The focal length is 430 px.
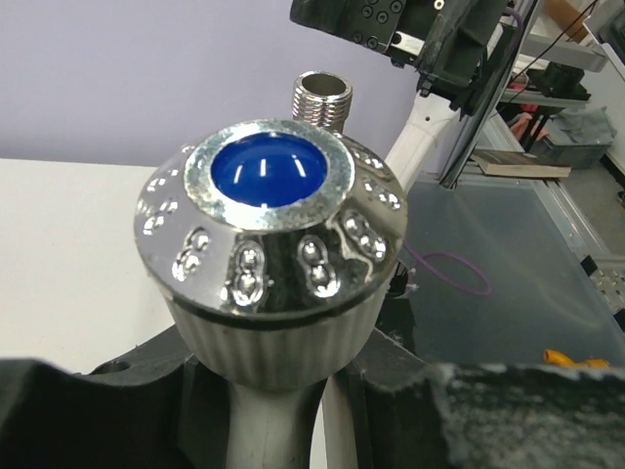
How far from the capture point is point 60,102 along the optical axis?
769 mm

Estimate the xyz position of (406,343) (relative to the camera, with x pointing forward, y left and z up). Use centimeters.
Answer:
(64.8, -14.3, -16.6)

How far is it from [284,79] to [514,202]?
1.824 ft

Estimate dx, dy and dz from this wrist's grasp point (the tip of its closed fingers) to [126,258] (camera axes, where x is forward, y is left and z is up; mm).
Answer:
(526, 292, -21)

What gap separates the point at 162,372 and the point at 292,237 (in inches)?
1.25

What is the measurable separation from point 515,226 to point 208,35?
0.69 m

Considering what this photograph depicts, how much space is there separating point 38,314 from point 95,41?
1.495 ft

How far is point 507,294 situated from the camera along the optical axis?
749 mm

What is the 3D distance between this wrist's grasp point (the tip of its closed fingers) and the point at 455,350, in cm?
57.8

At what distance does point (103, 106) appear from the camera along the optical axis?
78.6 centimetres

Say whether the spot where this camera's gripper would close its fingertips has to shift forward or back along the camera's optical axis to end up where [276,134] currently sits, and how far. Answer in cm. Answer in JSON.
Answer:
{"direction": "back", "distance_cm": 8.3}

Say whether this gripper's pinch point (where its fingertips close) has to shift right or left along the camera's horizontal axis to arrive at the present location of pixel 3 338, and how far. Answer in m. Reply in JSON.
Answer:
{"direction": "left", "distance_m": 0.410}

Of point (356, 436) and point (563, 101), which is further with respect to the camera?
point (563, 101)

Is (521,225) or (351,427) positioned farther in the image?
(521,225)

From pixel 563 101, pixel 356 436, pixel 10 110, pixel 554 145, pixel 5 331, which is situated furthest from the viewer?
pixel 554 145

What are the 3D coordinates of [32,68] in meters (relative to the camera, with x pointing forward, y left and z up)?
(0.722, 0.491, 0.290)

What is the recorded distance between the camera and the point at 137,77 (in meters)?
0.75

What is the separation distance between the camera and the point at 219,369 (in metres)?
0.07

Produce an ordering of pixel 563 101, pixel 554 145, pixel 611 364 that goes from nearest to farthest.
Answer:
1. pixel 611 364
2. pixel 563 101
3. pixel 554 145

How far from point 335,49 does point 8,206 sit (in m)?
0.64

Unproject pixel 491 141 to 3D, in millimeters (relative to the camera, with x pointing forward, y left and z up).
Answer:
(1129, -471, 245)

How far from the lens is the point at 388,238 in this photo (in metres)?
0.06

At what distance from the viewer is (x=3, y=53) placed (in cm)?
69.7

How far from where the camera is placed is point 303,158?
66mm

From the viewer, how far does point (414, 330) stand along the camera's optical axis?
2.188 feet

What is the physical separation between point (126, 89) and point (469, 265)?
0.71 meters

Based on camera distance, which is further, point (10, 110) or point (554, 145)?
point (554, 145)
